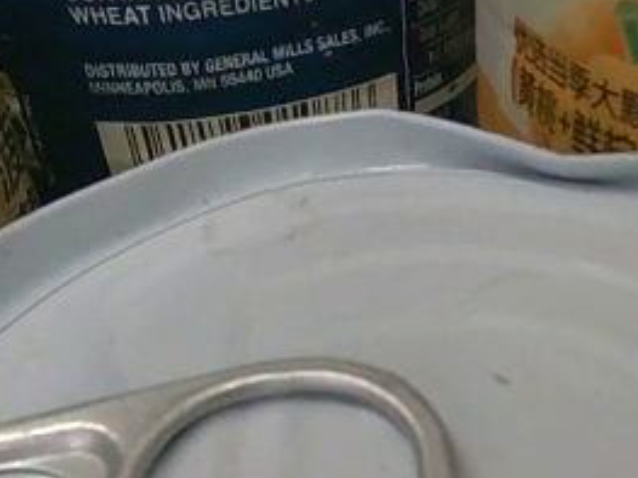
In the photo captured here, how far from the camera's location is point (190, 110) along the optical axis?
0.380 feet

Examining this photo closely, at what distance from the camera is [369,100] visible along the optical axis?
0.12m

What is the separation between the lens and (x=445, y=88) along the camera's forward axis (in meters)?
0.13

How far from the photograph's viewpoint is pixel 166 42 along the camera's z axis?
111 millimetres

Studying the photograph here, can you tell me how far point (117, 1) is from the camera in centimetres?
10.8

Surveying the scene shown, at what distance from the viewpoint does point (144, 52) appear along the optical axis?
4.39 inches

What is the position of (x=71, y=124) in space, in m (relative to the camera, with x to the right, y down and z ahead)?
(-0.029, -0.013, 0.119)

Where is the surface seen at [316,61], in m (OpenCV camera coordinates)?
(0.000, -0.021, 0.116)

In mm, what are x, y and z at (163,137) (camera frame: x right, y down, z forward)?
(-18, -12, 118)

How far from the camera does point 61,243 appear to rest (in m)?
0.08

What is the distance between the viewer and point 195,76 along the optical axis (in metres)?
0.11

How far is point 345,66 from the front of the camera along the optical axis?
117mm

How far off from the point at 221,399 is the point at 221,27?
0.185ft
